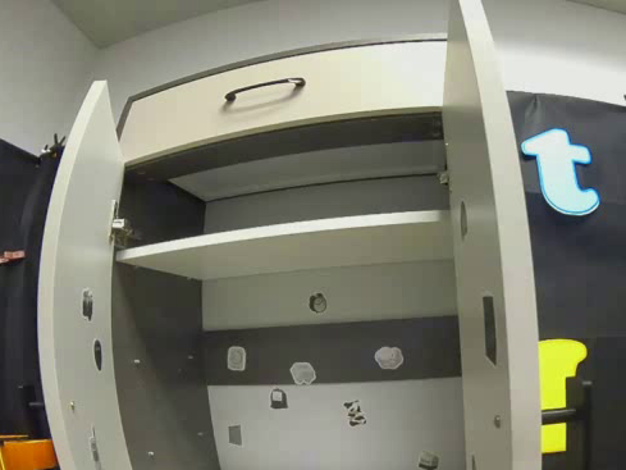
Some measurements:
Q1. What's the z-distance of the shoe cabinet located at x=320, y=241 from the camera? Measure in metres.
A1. Roughly 0.559 metres.

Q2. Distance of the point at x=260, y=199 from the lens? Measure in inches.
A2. Around 33.1 inches.

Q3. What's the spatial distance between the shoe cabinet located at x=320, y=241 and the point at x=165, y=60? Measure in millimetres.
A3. ~1353 millimetres

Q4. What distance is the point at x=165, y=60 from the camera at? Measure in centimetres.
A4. The depth is 143.2 centimetres.

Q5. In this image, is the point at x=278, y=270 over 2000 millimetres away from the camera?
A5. no

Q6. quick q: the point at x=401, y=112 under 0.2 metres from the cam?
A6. no

